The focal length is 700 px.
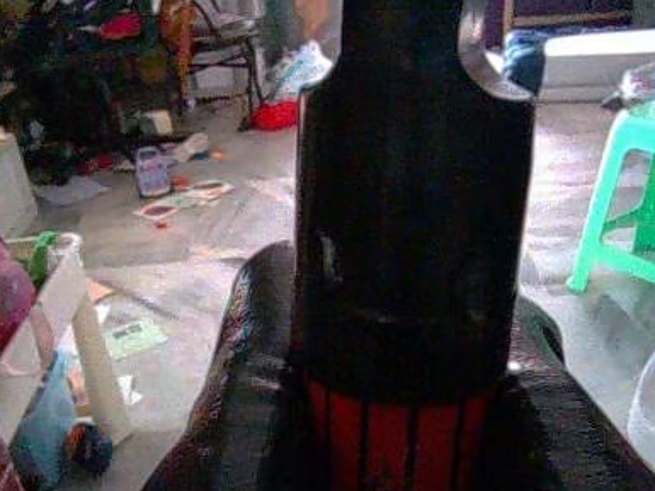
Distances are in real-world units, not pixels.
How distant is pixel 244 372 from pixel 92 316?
116.1cm

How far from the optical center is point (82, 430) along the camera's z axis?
1.175m

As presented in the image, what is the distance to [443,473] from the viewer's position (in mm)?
69

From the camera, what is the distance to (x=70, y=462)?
47.16 inches

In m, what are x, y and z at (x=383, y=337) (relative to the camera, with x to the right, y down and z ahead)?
(0.005, 0.009, 0.066)

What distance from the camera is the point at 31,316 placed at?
0.911 meters

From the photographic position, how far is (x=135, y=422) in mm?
1302

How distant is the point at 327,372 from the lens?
0.069 m

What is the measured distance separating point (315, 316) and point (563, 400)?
2.9cm

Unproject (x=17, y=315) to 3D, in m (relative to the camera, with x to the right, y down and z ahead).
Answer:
(-0.398, 0.091, 0.892)

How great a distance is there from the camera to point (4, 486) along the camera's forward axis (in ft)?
2.300

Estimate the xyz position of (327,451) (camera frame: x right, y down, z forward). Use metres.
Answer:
(0.000, 0.022, 0.071)

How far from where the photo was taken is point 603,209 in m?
1.497

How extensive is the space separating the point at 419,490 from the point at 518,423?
13 mm

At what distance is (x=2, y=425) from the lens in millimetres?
809

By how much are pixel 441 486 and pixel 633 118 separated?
1.505 m
